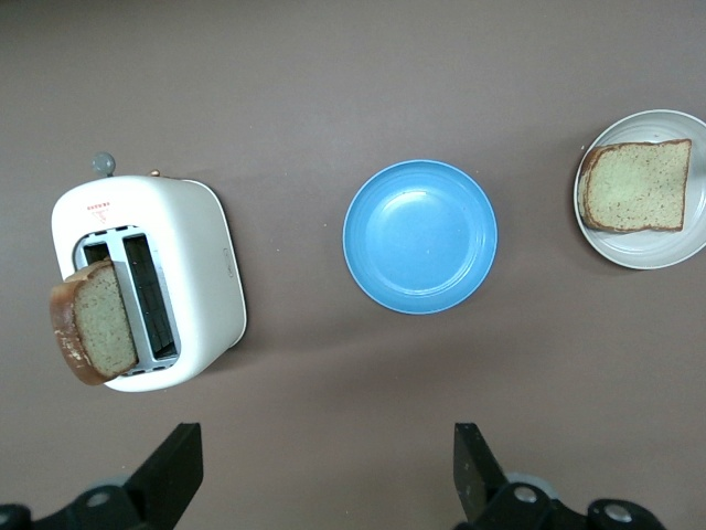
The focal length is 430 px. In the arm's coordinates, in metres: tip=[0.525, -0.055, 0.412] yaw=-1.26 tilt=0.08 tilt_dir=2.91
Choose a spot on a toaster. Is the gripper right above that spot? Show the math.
Toaster: pixel (194, 277)
Going straight down, the gripper lands at: (361, 267)
Offset right in the picture ~ -0.169 m
Offset up in the picture ~ 0.012 m (measured in the arm's xy plane; from this camera angle, the point appears below the landing spot)
Picture right, in the arm's axes = (cos(yaw), sin(yaw)) = (cos(-1.26), sin(-1.26)) = (0.306, -0.952)
Picture up, in the arm's axes = (-sin(yaw), cos(yaw)) = (0.952, 0.306)
Move = offset right * picture right + offset up * picture up = -0.169 * (0.306, -0.952) + 0.012 * (0.952, 0.306) = (-0.040, 0.165) m
Goal = tip + move = (0.525, -0.055) + (-0.040, 0.165) = (0.485, 0.110) m
Distance to move = sqrt((-0.040)**2 + 0.165**2) = 0.170 m
Lined up (within 0.02 m)? 0.170 >= 0.02, so no
